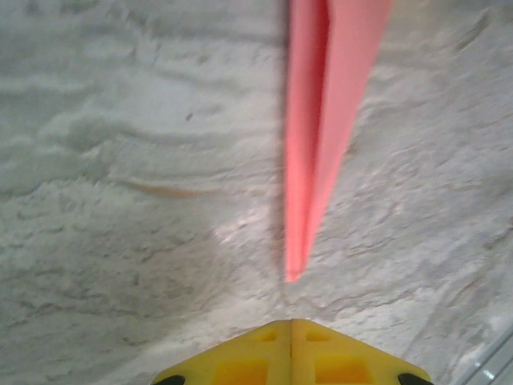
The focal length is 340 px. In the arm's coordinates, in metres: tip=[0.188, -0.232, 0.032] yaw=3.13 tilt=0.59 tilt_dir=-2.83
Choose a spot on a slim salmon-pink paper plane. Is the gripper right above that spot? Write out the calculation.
Slim salmon-pink paper plane: pixel (336, 34)
Going straight down, the gripper lands at: (249, 301)
Offset right in the image ≈ 0.028 m
Offset up in the image ≈ 0.081 m
Image right, in the arm's axes = (cos(yaw), sin(yaw)) = (cos(3.13), sin(3.13)) = (-1.000, 0.012)
Image up, in the arm's axes = (-sin(yaw), cos(yaw)) = (-0.012, -1.000)
Move = offset right × image right + offset up × image up = 0.028 × (-1.000, 0.012) + 0.081 × (-0.012, -1.000) = (-0.029, -0.081) m
Goal = tip + move = (0.188, -0.232) + (-0.029, -0.081) = (0.159, -0.313) m
Distance to move = √((-0.029)² + (-0.081)²) = 0.086 m
Lined up (within 0.02 m)? 0.086 ≥ 0.02, so no
